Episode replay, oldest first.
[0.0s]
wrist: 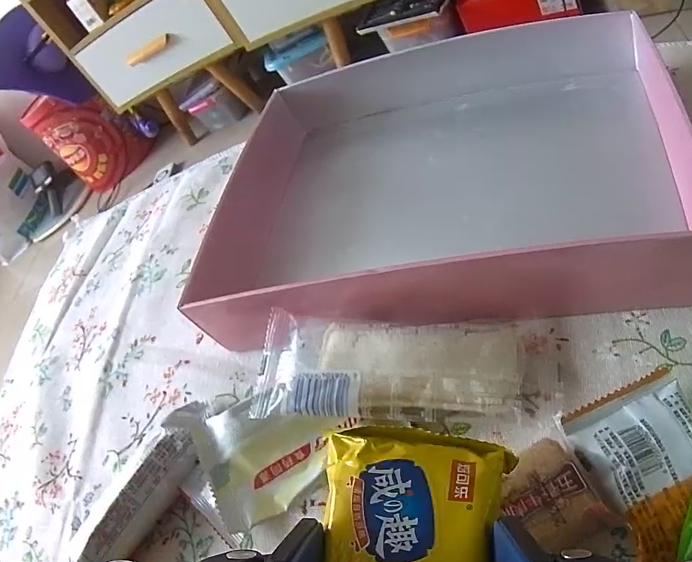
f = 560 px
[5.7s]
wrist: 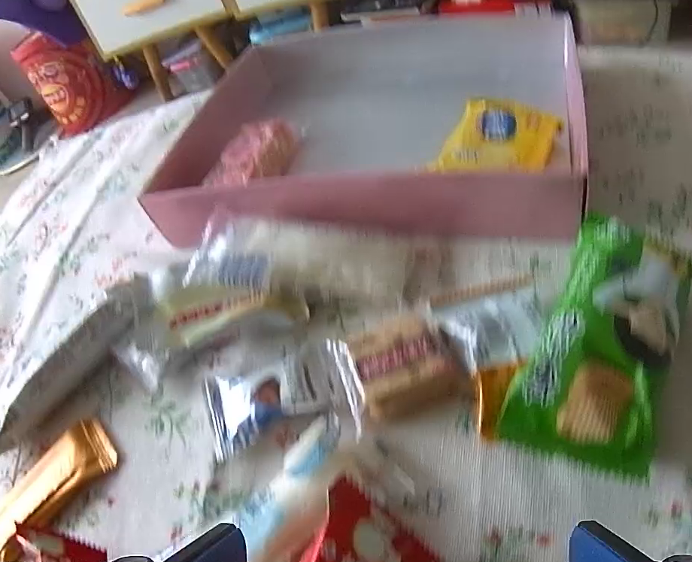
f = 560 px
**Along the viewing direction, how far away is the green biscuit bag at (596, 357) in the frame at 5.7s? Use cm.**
17.4 cm

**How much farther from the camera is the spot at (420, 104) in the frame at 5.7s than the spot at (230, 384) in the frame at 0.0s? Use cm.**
9.6 cm

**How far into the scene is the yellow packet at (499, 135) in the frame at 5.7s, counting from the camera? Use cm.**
30.2 cm

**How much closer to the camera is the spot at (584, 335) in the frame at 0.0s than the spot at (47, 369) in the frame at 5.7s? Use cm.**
6.2 cm

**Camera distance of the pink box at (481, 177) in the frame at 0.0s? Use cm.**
30.9 cm

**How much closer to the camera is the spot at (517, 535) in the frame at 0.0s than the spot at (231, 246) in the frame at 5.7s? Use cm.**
18.4 cm

